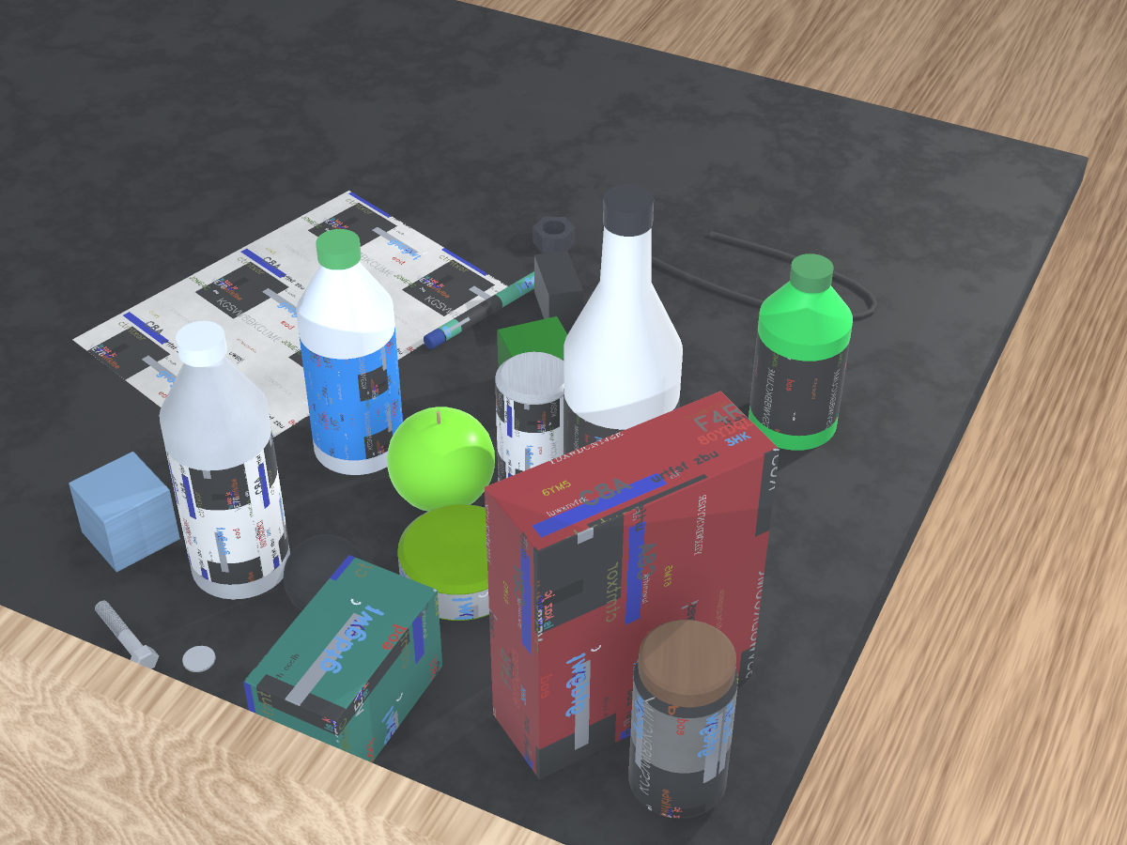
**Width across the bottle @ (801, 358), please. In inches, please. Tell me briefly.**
2.6 in wide.

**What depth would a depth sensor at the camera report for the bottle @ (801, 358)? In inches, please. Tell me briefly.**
Looks like 47.9 in.

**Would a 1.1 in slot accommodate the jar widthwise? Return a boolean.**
False

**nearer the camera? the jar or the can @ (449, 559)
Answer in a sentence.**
That's the jar.

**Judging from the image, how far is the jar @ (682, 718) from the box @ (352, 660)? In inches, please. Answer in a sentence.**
They're about 8.2 in apart.

